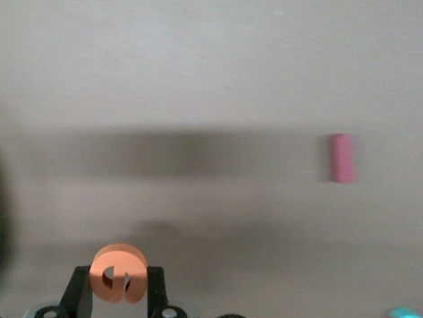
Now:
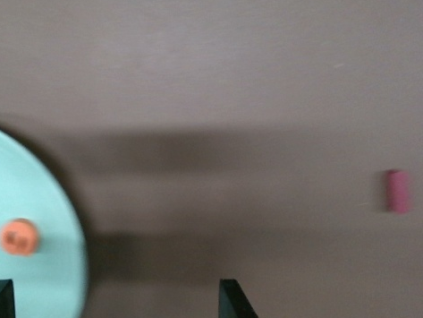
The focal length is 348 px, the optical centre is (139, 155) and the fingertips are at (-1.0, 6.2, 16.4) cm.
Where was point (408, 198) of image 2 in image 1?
[354, 167]
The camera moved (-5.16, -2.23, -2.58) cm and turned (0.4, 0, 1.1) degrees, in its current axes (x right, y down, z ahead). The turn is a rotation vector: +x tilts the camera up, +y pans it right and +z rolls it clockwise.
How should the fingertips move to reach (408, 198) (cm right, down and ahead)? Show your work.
In image 1: (354, 167)
Lens distortion: small
Corrected for the turn = (354, 167) rotated by (-0.4, 0, -1.1) degrees = (354, 165)
Parallax in x = 354 - 408 = -54 px
Pixels from centre = 354 - 139 = 215 px
Depth = (focal length * move right - pixels from centre * move ahead) / parallax = (348 * (-5.16) - 215 * (-2.58)) / (-54) = (-1795.68 - (-554.7)) / (-54) = -1240.98 / (-54) = 23.0 cm
Right of the camera: about 18.0 cm
Down from the camera: about 2.9 cm
From the fingertips = (right, down, depth) - fingertips = (18.0, 2.9, 23.0) - (-1.0, 6.2, 16.4) = (19.0, -3.3, 6.6) cm
If I closed now, would that point be between the fingertips? no
